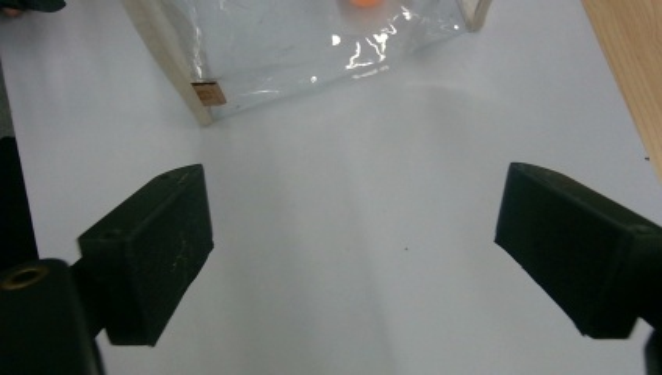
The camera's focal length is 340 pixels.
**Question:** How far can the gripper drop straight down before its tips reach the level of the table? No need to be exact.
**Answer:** 16 centimetres

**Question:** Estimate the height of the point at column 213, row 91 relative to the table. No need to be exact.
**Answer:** 4 centimetres

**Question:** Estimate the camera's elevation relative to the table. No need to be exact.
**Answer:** 27 centimetres

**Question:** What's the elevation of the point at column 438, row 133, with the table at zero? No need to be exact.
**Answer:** 0 centimetres

